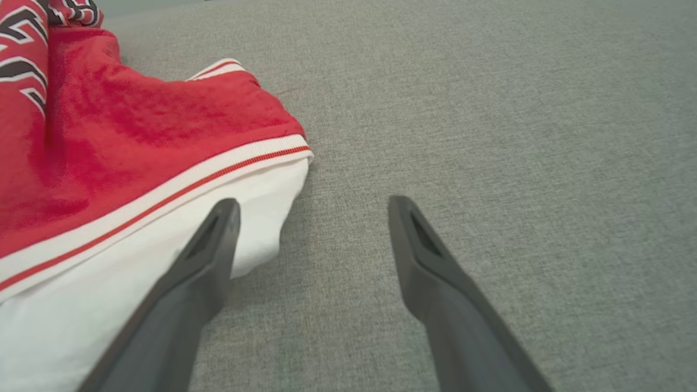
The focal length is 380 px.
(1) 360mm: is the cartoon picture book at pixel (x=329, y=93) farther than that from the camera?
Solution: This photo doesn't show any cartoon picture book.
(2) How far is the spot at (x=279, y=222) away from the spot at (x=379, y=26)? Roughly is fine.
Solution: They're about 201mm apart.
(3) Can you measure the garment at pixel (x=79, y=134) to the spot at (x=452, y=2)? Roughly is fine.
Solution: I'd say 293mm.
